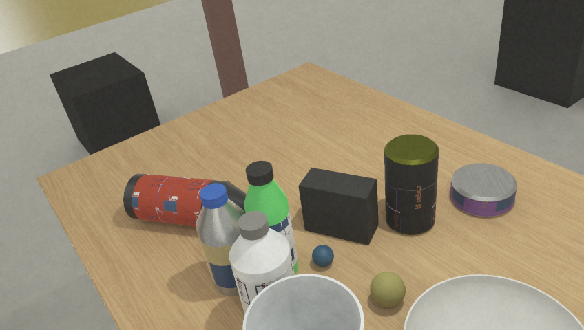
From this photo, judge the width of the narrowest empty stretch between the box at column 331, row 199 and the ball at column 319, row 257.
roughly 34 mm
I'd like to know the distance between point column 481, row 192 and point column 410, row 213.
roughly 107 mm
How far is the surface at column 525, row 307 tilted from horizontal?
roughly 60 degrees
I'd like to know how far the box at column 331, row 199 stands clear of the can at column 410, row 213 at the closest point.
roughly 11 mm
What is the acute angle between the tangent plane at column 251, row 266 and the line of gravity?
roughly 35 degrees
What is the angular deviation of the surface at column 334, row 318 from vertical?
roughly 7 degrees
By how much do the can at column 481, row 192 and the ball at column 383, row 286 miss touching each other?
roughly 164 mm
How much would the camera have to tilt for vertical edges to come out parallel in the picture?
roughly 35 degrees
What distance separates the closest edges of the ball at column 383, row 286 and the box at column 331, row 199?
roughly 72 mm
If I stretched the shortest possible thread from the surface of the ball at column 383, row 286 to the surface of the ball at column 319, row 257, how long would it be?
roughly 64 mm
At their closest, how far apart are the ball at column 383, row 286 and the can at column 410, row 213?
roughly 90 mm
